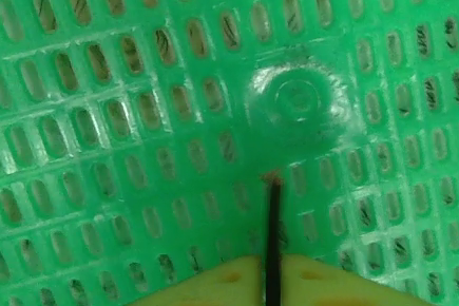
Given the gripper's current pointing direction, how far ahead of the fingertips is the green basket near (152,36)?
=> approximately 0.5in
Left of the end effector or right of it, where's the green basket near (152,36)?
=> left
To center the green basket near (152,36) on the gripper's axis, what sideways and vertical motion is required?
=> left 0.9in, up 2.0in
